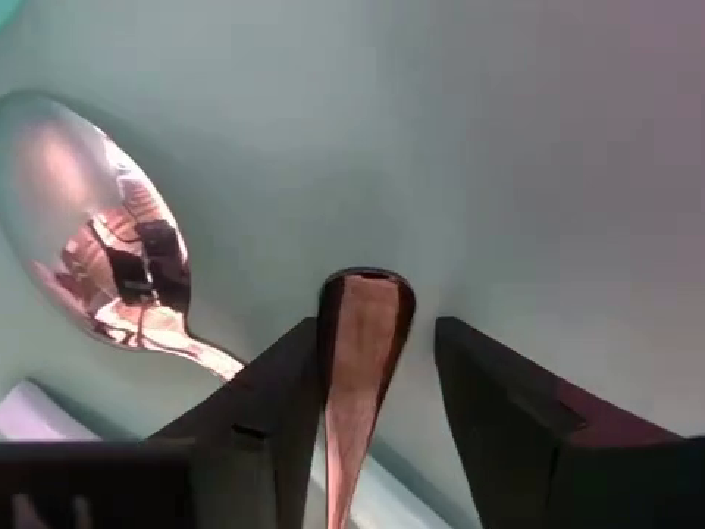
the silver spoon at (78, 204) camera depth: 107mm
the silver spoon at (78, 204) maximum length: 68mm
